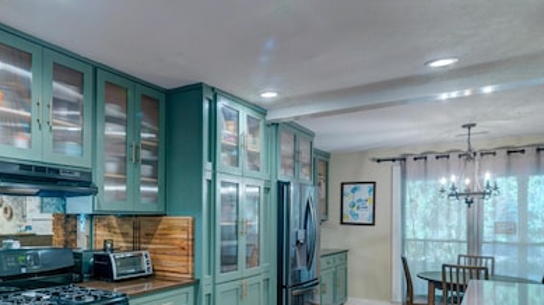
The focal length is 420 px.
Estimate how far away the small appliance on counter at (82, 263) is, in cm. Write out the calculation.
Edge pixels: (82, 249), (82, 281)
Real size ≈ 23.0 cm
Size in the image = 281 - 249 = 32 px
Distance from the camera = focal length * real size / size in the image = 420 * 23.0 / 32 = 301.9 cm
